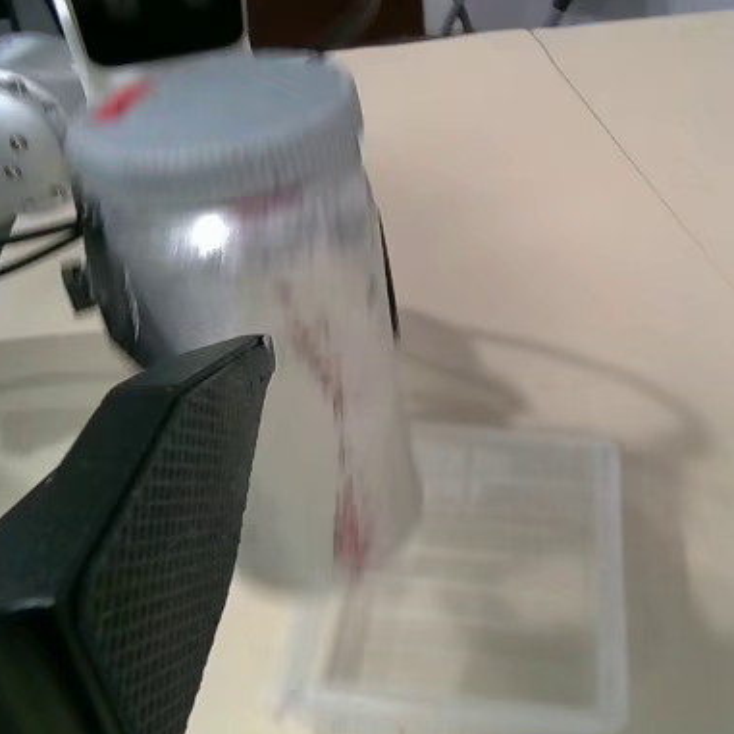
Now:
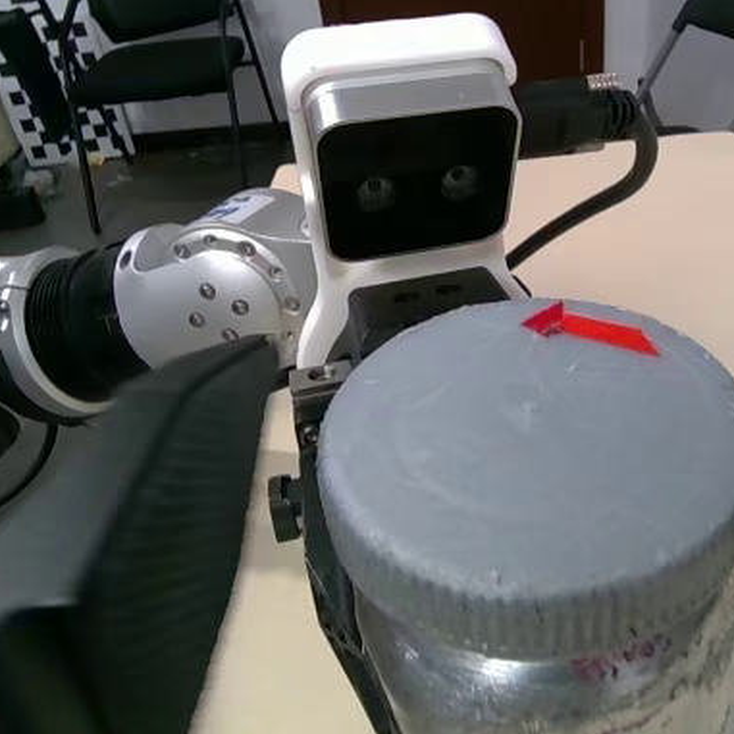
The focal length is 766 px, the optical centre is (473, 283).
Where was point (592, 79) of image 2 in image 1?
out of view
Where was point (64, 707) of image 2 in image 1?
on the gripper
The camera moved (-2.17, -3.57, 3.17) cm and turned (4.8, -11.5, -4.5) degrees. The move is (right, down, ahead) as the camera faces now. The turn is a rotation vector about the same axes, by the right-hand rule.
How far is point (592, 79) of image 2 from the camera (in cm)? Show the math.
In image 1: out of view, so can't triangulate
Estimated depth ≈ 17.1 cm
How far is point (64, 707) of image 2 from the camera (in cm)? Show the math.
In image 1: it moves with the camera, so can't triangulate
Estimated depth ≈ 5.5 cm
